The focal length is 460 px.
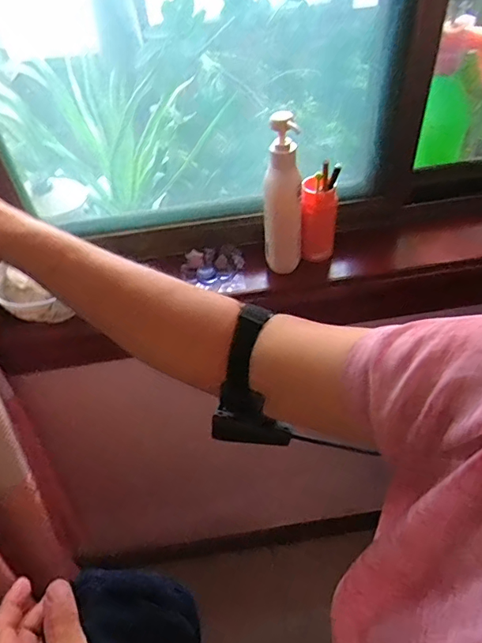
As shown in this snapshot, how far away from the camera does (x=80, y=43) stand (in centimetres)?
112.9

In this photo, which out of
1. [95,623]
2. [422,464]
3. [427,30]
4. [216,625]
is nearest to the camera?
[422,464]

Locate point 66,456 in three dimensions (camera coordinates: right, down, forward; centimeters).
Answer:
(-34.2, 26.4, 91.1)

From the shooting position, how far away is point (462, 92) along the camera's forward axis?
76.0 centimetres

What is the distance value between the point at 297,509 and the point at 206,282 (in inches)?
33.31

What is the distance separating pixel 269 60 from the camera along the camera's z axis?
3.216 feet

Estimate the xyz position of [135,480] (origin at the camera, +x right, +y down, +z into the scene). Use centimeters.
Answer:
(-23.2, 35.0, 102.0)

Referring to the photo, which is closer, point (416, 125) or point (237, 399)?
point (237, 399)

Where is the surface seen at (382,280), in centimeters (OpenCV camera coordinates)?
(19.0, -5.5, 62.2)

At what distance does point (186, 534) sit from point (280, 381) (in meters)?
1.04

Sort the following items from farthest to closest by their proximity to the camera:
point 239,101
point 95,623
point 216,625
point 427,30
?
point 216,625 > point 239,101 > point 427,30 > point 95,623

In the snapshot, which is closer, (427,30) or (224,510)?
(427,30)

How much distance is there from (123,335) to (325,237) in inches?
13.94

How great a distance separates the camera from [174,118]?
1152 mm

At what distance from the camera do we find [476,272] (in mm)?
629

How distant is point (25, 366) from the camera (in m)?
0.65

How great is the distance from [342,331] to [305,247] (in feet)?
1.04

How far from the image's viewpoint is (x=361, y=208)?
669 millimetres

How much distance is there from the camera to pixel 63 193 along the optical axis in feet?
2.39

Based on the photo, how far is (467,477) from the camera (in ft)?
0.75

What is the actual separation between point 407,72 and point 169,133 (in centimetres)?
56.3

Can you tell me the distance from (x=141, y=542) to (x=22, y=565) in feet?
2.11

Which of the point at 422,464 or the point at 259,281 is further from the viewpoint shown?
the point at 259,281
